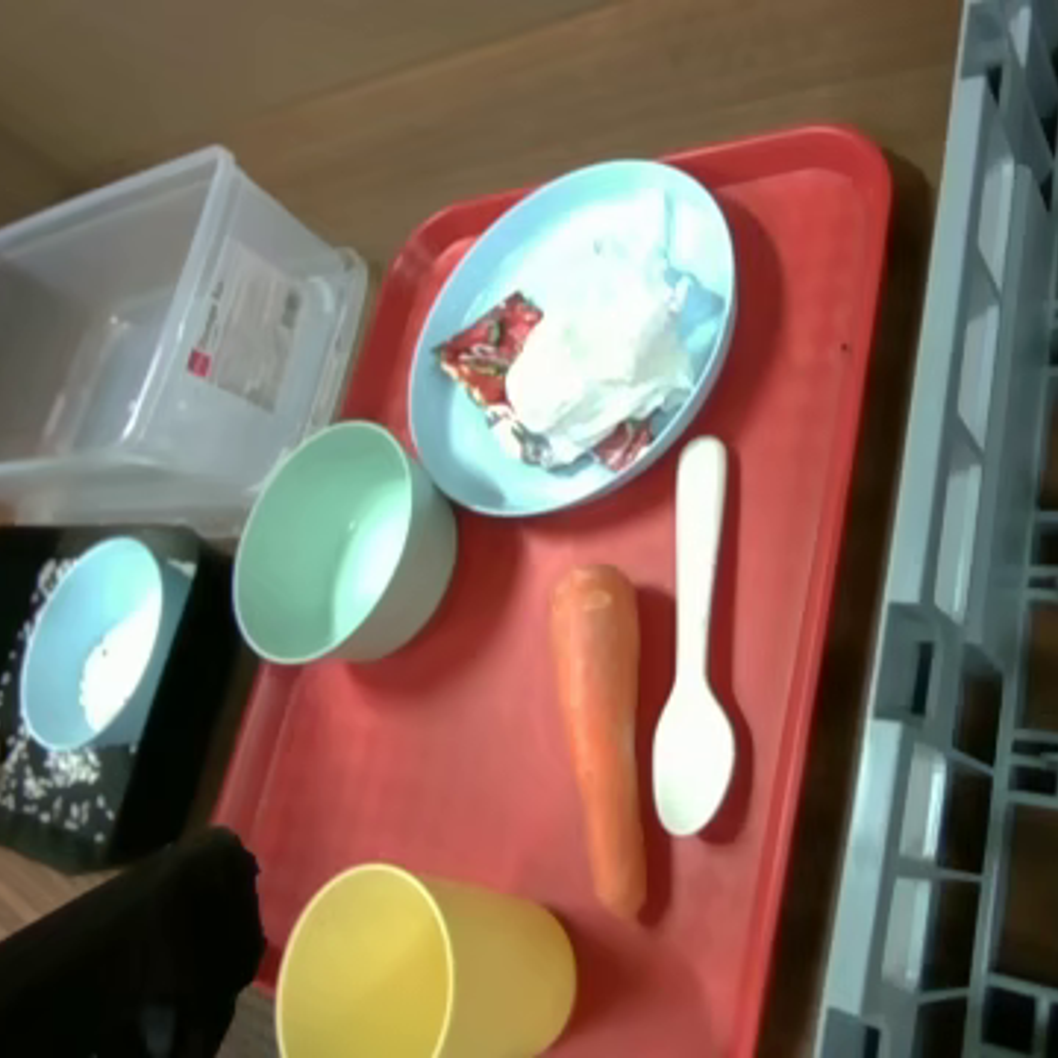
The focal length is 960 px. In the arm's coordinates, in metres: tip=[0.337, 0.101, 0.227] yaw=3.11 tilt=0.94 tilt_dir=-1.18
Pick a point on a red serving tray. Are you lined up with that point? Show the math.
Red serving tray: pixel (401, 753)
Spot straight below the gripper: (1032, 914)
Error right in the image ≈ -0.264 m
Error up in the image ≈ 0.068 m
Image right, in the arm's axes = (cos(yaw), sin(yaw)) = (cos(3.11), sin(3.11)) = (-1.000, 0.032)
Image up, in the arm's axes = (-sin(yaw), cos(yaw)) = (-0.032, -1.000)
Move = error right × image right + error up × image up = -0.264 × (-1.000, 0.032) + 0.068 × (-0.032, -1.000) = (0.262, -0.076) m
New position = tip + move = (0.337, 0.101) + (0.262, -0.076) = (0.599, 0.025) m
Length of the move = √(0.262² + (-0.076)²) = 0.273 m
Lined up (within 0.02 m)? 0.273 ≥ 0.02, so no
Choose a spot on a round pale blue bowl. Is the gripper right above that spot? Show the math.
Round pale blue bowl: pixel (492, 483)
Spot straight below the gripper: (1032, 914)
Error right in the image ≈ -0.218 m
Error up in the image ≈ 0.190 m
Image right, in the arm's axes = (cos(yaw), sin(yaw)) = (cos(3.11), sin(3.11)) = (-1.000, 0.032)
Image up, in the arm's axes = (-sin(yaw), cos(yaw)) = (-0.032, -1.000)
Move = error right × image right + error up × image up = -0.218 × (-1.000, 0.032) + 0.190 × (-0.032, -1.000) = (0.212, -0.197) m
New position = tip + move = (0.337, 0.101) + (0.212, -0.197) = (0.549, -0.096) m
Length of the move = √(0.212² + (-0.197)²) = 0.289 m
Lined up (within 0.02 m)? 0.289 ≥ 0.02, so no
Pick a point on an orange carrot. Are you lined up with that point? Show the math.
Orange carrot: pixel (595, 601)
Spot straight below the gripper: (1032, 914)
Error right in the image ≈ -0.140 m
Error up in the image ≈ 0.112 m
Image right, in the arm's axes = (cos(yaw), sin(yaw)) = (cos(3.11), sin(3.11)) = (-1.000, 0.032)
Image up, in the arm's axes = (-sin(yaw), cos(yaw)) = (-0.032, -1.000)
Move = error right × image right + error up × image up = -0.140 × (-1.000, 0.032) + 0.112 × (-0.032, -1.000) = (0.136, -0.116) m
New position = tip + move = (0.337, 0.101) + (0.136, -0.116) = (0.473, -0.015) m
Length of the move = √(0.136² + (-0.116)²) = 0.179 m
Lined up (within 0.02 m)? 0.179 ≥ 0.02, so no
